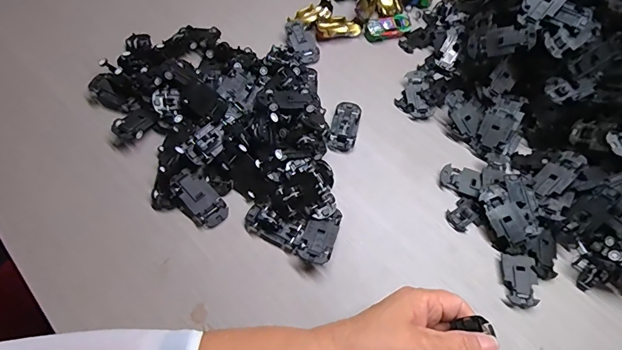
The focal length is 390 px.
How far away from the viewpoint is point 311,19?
1.737ft

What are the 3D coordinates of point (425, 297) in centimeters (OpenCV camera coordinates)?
(8.6, 9.3, 29.5)

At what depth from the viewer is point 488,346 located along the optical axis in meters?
0.278

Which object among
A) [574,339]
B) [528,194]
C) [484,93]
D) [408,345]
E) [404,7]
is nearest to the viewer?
[408,345]

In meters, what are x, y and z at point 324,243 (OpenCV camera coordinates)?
(0.012, 0.063, 0.362)

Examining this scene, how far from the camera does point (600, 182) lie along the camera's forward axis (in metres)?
0.380

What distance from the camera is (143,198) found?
0.398 meters

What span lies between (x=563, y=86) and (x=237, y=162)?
353mm

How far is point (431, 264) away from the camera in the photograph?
369 mm

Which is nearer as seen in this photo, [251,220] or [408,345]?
[408,345]

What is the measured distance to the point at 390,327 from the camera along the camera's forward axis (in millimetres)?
269

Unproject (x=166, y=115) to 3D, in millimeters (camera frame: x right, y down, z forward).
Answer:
(-158, -66, 428)

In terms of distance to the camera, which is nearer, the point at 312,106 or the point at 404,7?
the point at 312,106

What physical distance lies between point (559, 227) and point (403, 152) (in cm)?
16.7

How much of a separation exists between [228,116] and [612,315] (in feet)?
1.346

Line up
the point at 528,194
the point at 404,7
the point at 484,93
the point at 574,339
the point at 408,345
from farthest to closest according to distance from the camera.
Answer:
the point at 404,7, the point at 484,93, the point at 528,194, the point at 574,339, the point at 408,345

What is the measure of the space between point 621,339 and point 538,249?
0.096m

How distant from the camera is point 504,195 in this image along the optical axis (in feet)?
1.273

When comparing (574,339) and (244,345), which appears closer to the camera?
(244,345)

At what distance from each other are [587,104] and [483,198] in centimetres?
14.6

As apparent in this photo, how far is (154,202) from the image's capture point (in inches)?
15.31

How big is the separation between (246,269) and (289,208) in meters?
0.069

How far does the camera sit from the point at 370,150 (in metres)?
0.434
